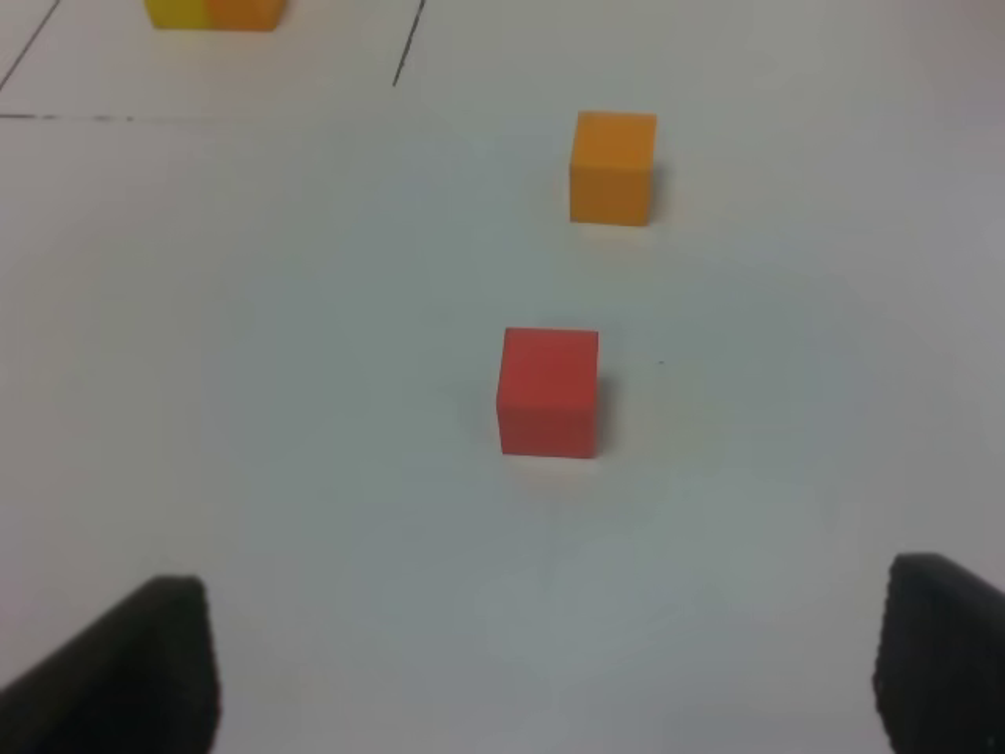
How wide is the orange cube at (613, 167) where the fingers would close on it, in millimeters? 40
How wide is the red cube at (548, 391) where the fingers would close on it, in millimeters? 40
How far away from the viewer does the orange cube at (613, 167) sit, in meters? 0.467
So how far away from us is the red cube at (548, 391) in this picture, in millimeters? 387
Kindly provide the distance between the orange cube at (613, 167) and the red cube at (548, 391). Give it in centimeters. 13.9
